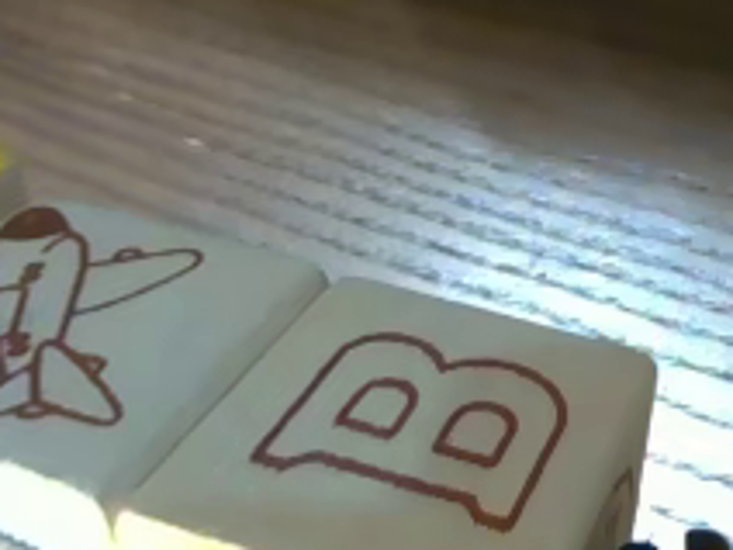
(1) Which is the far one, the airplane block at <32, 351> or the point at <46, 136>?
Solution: the point at <46, 136>
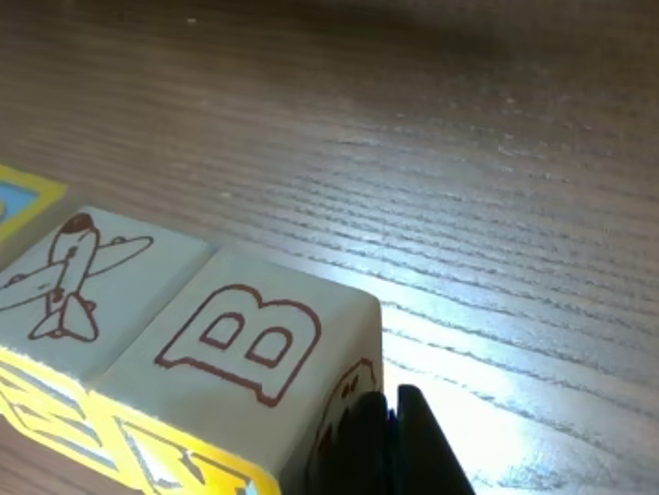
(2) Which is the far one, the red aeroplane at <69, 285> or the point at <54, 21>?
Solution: the point at <54, 21>
